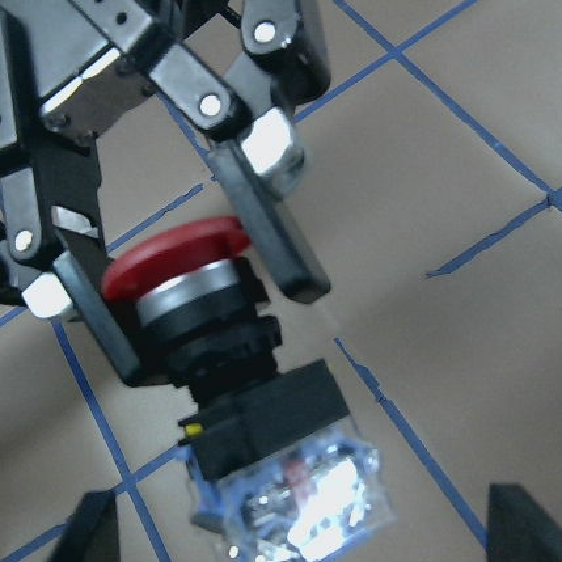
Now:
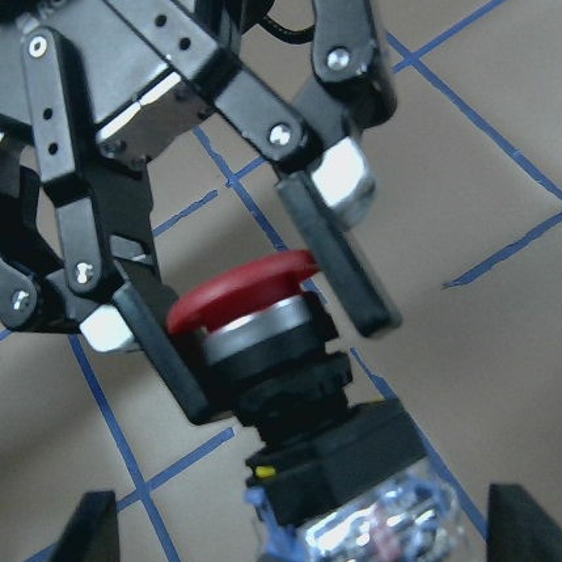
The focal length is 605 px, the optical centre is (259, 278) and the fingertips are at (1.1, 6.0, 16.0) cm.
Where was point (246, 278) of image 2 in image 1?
[176, 240]
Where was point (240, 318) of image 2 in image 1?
[170, 280]
